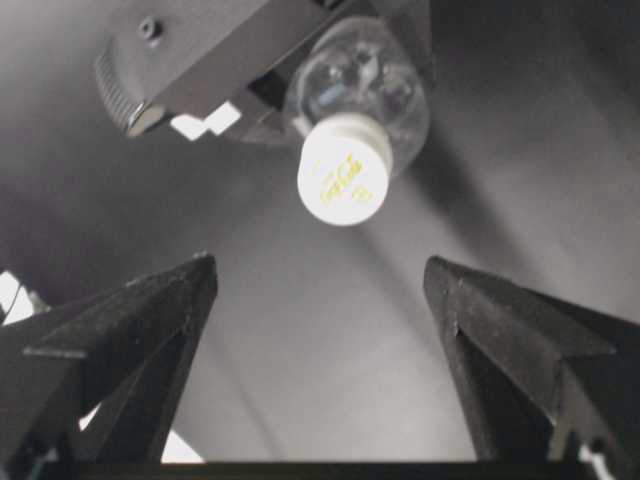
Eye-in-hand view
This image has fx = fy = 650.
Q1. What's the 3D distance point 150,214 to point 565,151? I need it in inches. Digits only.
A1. 10.9

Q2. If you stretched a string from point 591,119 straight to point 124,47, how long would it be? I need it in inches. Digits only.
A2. 11.6

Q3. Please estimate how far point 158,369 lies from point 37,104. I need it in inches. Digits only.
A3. 13.9

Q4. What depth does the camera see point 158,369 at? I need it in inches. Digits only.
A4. 5.1

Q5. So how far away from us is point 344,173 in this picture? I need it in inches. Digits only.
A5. 8.4

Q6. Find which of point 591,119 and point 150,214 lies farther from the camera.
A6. point 150,214

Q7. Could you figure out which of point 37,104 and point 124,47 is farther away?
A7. point 37,104

